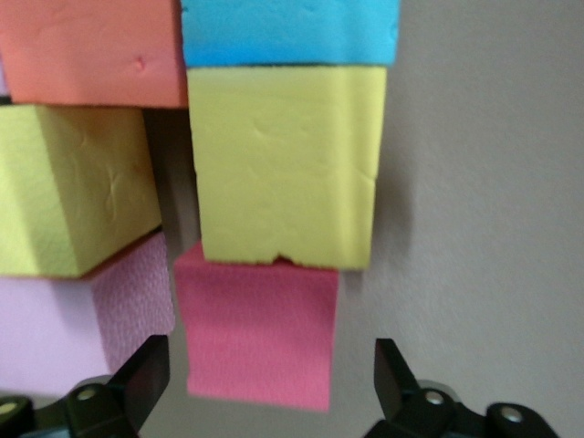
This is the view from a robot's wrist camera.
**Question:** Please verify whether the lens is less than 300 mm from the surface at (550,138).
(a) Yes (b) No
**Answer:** a

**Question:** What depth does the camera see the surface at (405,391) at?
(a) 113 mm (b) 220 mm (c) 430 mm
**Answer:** a

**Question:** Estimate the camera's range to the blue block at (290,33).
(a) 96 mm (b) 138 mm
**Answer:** a

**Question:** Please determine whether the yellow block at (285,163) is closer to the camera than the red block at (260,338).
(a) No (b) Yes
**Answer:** b

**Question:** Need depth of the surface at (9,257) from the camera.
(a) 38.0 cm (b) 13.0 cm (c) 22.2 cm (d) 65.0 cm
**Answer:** b

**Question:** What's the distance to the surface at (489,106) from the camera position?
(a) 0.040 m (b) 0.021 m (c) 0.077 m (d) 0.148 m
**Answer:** d

